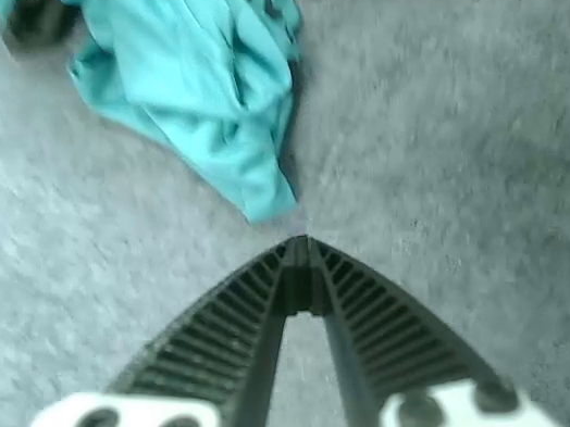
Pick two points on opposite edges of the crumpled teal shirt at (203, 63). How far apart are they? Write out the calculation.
Physical size ≈ 11.9 cm
Opposite edges: (72, 63), (288, 63)
Size in the image = 288 - 72 = 216 px
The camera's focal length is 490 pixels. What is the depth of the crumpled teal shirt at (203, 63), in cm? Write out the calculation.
Depth = focal length * physical size / size in the image = 490 * 11.9 / 216 = 27.0 cm
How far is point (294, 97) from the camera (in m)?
0.286
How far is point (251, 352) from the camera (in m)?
0.088
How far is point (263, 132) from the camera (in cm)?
25.9
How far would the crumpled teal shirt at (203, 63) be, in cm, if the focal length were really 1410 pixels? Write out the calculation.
Depth = focal length * physical size / size in the image = 1410 * 11.9 / 216 = 77.7 cm
